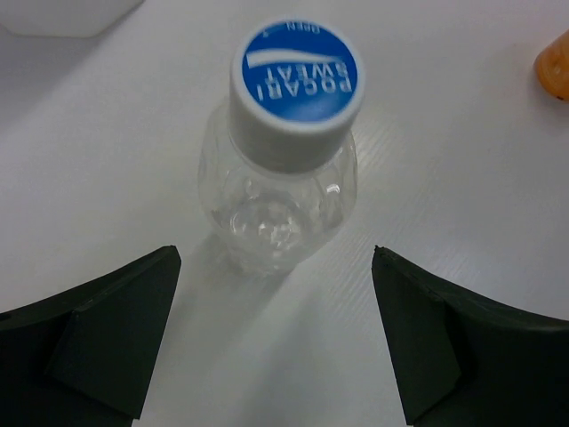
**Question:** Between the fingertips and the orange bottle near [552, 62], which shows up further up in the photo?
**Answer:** the orange bottle near [552, 62]

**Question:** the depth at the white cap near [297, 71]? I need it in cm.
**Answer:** approximately 7.1 centimetres

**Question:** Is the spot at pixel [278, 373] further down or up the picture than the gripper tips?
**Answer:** down

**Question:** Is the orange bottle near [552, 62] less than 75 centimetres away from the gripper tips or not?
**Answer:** yes

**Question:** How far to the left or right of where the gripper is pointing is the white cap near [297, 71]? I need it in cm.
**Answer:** 0.9 centimetres right

